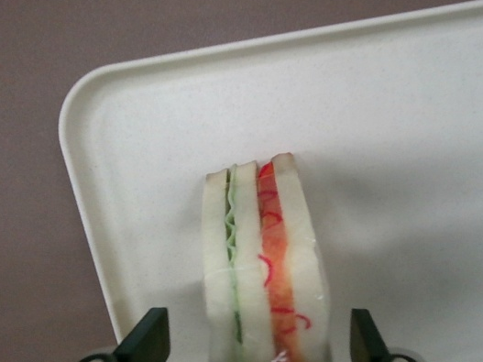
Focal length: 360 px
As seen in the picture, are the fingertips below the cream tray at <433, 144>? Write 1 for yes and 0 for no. 1.
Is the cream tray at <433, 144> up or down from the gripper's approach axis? The gripper should go up.
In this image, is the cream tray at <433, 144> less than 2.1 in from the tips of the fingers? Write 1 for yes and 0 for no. 0
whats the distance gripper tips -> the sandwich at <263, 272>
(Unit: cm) About 3.4 cm straight-line.
